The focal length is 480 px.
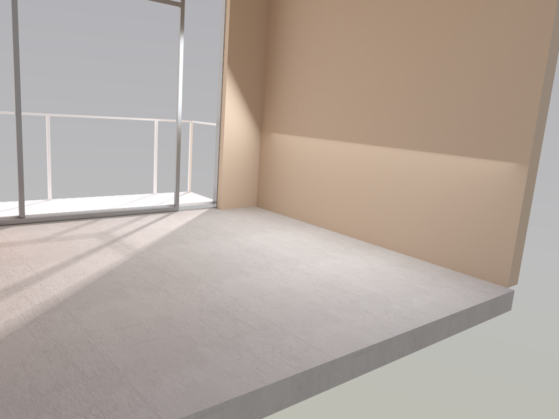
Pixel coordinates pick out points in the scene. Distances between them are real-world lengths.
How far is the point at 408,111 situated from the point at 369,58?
0.74 metres

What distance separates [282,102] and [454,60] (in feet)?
7.71

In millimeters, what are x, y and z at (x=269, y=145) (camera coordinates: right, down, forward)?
(-132, -836, 6307)

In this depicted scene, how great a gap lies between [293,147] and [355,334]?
3.37 meters

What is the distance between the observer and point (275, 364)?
2535 mm

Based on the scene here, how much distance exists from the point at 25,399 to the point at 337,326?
1.75 meters

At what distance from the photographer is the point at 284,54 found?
5.94 meters

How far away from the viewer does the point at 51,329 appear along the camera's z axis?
274 centimetres

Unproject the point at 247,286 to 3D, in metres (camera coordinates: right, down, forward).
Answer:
(-0.24, 0.57, 3.63)

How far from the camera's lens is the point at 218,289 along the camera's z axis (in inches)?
139

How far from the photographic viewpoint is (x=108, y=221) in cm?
526

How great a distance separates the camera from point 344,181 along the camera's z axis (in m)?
5.34

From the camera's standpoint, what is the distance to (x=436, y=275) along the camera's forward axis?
420 centimetres

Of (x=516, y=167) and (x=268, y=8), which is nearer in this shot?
(x=516, y=167)

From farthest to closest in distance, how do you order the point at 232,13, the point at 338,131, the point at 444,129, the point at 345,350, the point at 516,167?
1. the point at 232,13
2. the point at 338,131
3. the point at 444,129
4. the point at 516,167
5. the point at 345,350

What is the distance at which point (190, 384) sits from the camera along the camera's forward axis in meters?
2.30

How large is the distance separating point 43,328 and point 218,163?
3.72 m

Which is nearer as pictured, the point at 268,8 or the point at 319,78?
the point at 319,78

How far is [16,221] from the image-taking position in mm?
4844

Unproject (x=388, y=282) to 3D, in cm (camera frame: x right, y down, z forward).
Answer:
(89, 59, 394)

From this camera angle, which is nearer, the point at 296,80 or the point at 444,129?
the point at 444,129

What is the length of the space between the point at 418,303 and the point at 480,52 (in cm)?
217

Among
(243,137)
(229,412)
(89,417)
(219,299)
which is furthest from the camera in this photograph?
(243,137)
